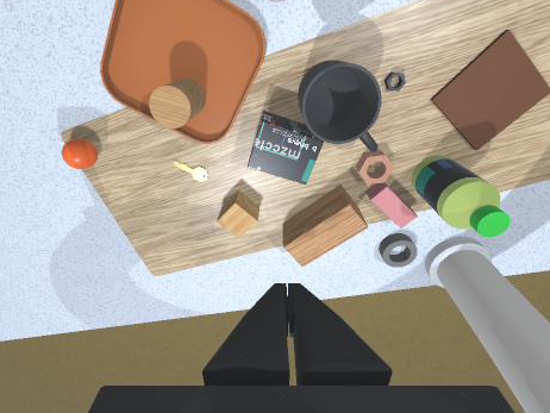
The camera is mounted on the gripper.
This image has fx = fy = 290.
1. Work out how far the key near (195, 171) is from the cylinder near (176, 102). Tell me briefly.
~4.9 inches
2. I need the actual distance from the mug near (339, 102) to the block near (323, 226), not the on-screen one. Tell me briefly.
Straight line: 6.1 inches.
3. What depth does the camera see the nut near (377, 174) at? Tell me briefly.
Around 15.2 inches.
